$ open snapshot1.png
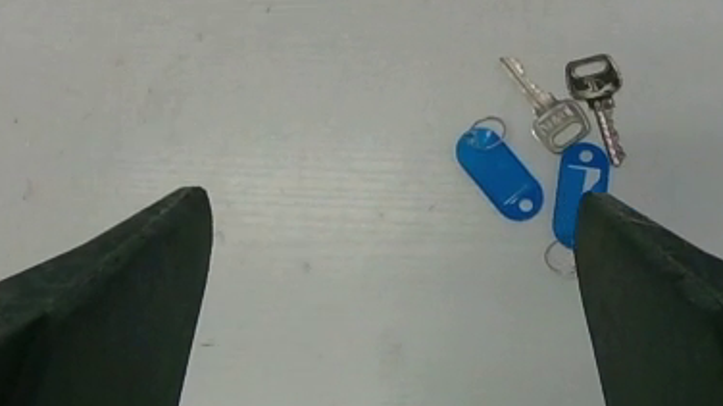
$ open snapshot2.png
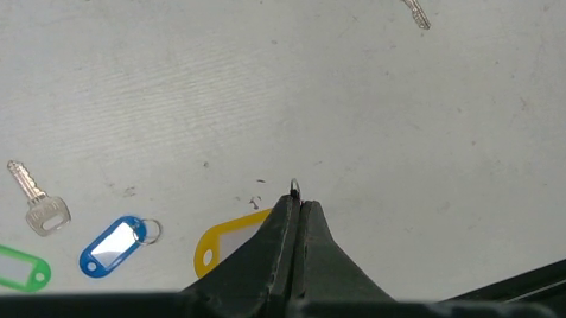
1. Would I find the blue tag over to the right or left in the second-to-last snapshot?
right
